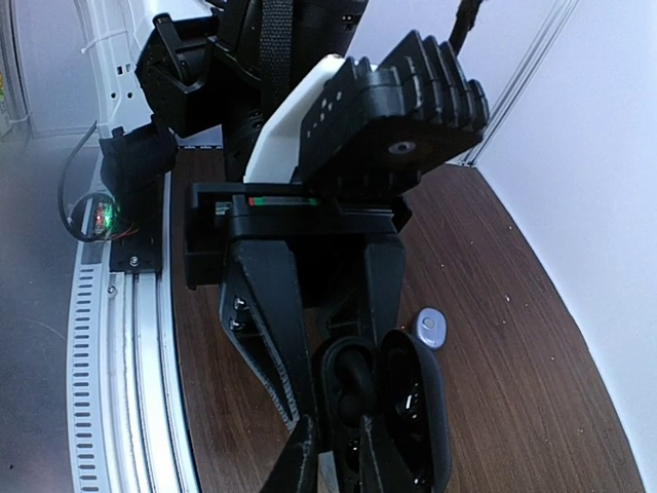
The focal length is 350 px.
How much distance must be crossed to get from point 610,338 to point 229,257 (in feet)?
2.45

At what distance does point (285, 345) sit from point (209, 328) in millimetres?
297

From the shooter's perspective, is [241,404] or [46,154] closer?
[241,404]

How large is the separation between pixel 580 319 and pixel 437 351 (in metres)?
0.41

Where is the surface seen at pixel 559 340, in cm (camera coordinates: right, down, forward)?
(42.2, 17.9, 53.8)

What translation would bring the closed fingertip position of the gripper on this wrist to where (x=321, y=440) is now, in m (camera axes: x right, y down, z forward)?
(-0.006, 0.011, 0.012)

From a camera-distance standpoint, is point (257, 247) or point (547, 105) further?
point (547, 105)

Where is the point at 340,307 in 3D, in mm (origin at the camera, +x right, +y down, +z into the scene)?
(3, 28, 152)

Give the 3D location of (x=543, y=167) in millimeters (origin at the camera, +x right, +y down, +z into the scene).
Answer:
(477, -174, 680)

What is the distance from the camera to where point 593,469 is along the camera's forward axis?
37.9cm

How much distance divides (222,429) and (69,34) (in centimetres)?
59.2

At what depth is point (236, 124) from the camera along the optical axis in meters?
0.19

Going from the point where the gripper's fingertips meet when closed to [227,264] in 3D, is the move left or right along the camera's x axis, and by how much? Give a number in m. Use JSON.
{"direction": "left", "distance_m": 0.041}

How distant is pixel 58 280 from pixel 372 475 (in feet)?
1.44

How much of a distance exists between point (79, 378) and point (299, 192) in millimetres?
336

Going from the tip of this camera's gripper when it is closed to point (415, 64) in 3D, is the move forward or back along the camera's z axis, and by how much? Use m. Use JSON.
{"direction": "back", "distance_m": 0.023}

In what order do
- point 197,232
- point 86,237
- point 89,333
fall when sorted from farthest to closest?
point 86,237, point 89,333, point 197,232

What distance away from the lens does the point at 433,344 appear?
0.43 meters

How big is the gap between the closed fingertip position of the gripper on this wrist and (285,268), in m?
0.06

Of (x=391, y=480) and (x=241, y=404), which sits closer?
(x=391, y=480)

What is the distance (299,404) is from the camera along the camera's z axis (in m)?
0.11

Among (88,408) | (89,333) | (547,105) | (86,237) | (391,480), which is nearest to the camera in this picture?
(391,480)

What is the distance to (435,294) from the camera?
514mm

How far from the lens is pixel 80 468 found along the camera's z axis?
0.743 ft

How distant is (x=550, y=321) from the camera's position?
56.1 cm

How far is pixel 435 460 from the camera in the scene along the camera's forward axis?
92 mm

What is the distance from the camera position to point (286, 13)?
0.13 metres
